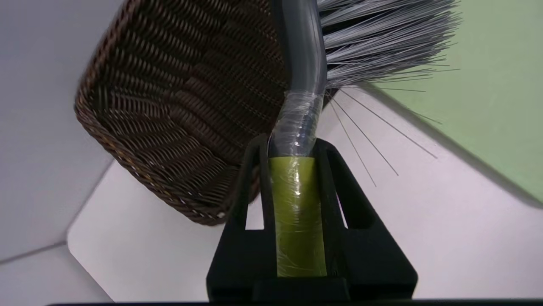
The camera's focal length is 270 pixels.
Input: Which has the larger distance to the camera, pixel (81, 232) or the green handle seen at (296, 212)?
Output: Pixel (81, 232)
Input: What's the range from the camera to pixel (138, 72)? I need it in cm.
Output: Approximately 28.2 centimetres
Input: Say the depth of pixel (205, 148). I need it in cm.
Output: Approximately 32.8 centimetres
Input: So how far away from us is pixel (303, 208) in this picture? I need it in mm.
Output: Approximately 109 millimetres
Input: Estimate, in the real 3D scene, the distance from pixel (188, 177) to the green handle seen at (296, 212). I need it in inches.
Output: Approximately 7.2 inches
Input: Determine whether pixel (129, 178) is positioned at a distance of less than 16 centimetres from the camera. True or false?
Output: False
